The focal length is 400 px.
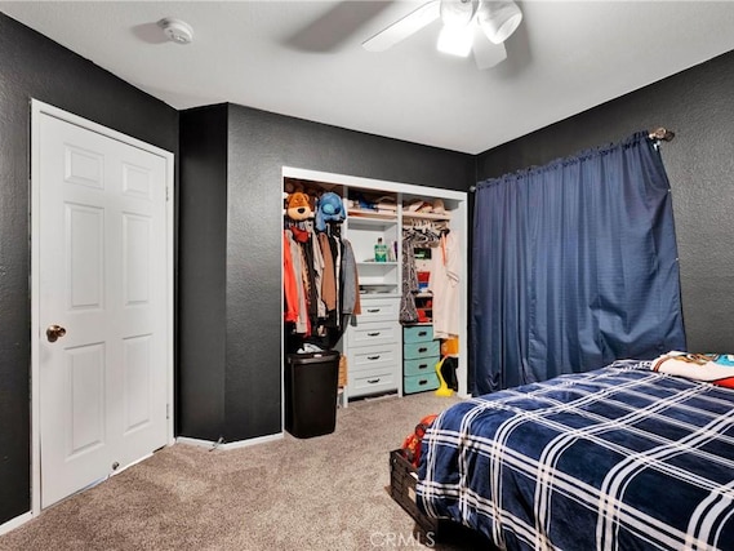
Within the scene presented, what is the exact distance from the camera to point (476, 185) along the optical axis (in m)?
3.81

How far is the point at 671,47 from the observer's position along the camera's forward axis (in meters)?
2.02

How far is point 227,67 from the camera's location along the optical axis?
2.31m

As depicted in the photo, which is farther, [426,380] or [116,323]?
[426,380]

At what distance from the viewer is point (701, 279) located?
2.20m

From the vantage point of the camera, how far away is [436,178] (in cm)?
371

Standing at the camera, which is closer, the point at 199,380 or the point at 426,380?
the point at 199,380

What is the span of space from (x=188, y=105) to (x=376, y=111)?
132 cm

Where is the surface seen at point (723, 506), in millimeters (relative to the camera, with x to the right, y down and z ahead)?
(830, 538, 887)

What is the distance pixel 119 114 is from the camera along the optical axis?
2472mm

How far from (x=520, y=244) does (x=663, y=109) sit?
131 cm

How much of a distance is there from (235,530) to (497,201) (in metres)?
3.06

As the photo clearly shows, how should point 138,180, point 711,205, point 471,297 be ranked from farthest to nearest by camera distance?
point 471,297 > point 138,180 > point 711,205

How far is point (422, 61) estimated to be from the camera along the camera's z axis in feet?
7.22

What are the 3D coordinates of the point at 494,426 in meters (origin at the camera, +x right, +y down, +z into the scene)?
(0.47, 0.55, 1.43)

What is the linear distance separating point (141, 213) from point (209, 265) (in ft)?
1.72

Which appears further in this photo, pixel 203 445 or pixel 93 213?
pixel 203 445

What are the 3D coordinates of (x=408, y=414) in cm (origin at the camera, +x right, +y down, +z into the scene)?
(35, 117, 331)

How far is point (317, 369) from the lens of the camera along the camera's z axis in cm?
296

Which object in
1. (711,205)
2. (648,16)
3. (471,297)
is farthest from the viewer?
(471,297)

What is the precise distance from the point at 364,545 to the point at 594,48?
2676mm

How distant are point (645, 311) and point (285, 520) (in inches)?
94.2

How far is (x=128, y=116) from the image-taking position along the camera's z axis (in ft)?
8.29
